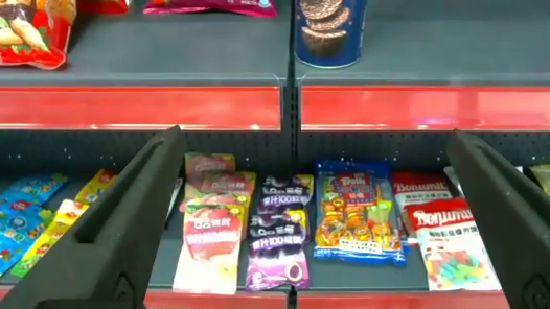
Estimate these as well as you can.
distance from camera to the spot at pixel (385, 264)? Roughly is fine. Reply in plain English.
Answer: Roughly 24 in from the viewpoint.
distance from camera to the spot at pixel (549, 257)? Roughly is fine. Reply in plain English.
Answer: Roughly 3 in from the viewpoint.
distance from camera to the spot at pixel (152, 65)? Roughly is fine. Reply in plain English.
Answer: Roughly 13 in from the viewpoint.
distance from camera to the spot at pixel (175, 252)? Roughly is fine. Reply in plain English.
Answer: Roughly 25 in from the viewpoint.
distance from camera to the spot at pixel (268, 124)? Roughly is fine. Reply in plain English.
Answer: Roughly 12 in from the viewpoint.
